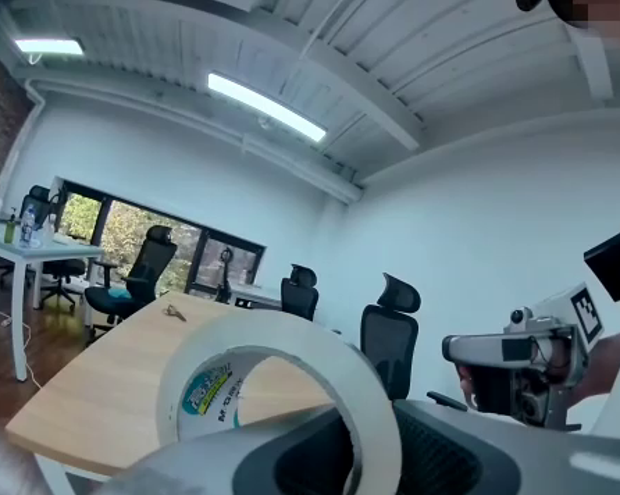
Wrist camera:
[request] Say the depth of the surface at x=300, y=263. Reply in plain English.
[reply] About 3.33m from the camera.
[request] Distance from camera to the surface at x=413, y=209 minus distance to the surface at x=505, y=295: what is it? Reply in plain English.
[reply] About 0.98m further away.
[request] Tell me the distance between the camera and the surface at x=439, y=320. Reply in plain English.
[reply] Somewhere near 1.11m.
